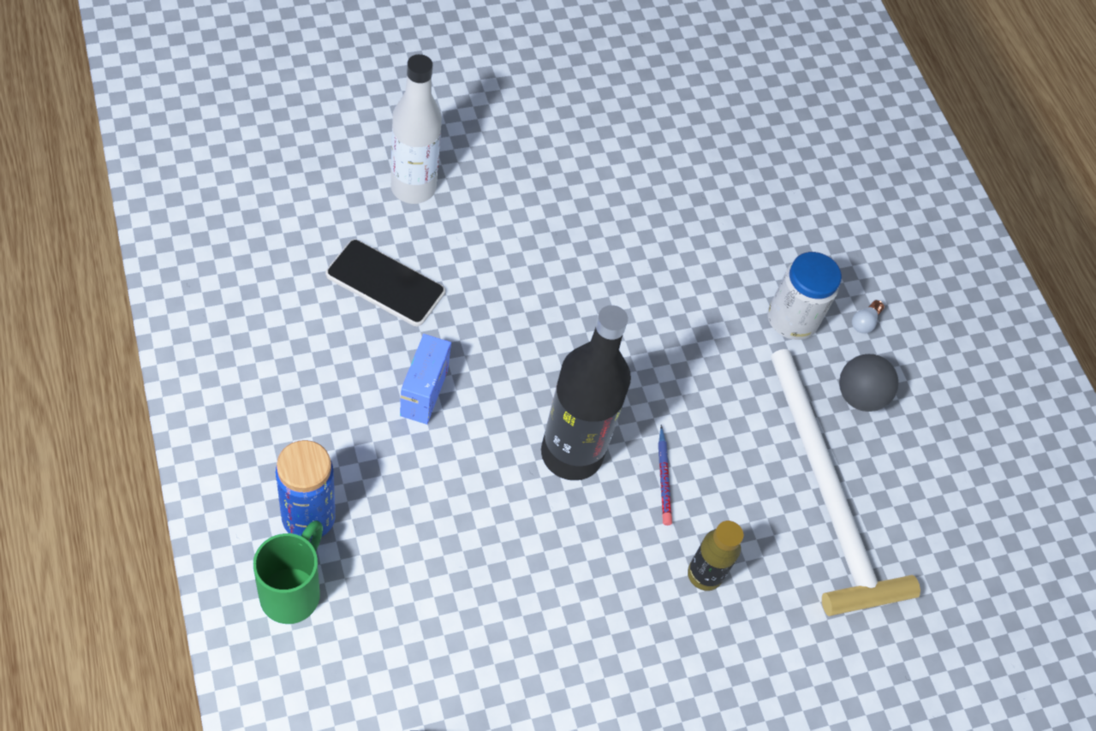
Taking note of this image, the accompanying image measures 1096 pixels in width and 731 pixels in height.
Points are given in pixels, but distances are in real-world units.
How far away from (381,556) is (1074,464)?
0.862 m

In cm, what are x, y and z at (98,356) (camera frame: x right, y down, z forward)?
(-87.5, -1.8, 261.1)

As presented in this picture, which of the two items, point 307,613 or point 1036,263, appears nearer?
point 307,613

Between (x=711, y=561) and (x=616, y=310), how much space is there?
0.313 m

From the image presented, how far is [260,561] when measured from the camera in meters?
1.404

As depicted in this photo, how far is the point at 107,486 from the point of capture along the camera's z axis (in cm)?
247.9

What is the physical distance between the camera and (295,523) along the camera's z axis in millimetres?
1453

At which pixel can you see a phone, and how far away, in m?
(385, 282), 1.670 m

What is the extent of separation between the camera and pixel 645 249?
1.753 m

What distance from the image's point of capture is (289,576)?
1.469 metres

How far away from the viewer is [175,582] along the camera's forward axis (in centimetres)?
240.4

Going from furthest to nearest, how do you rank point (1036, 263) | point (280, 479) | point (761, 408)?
point (1036, 263), point (761, 408), point (280, 479)

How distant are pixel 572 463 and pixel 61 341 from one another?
146.8 cm

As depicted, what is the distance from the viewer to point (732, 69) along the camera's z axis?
1932mm

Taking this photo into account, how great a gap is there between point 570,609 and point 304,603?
294 millimetres

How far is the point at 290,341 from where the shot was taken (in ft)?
5.319

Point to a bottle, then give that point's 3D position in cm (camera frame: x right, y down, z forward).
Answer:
(587, 401), at (4.2, 3.7, 141.1)

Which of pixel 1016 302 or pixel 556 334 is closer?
pixel 556 334

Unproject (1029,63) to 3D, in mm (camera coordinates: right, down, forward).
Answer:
(1194, -748, 3321)
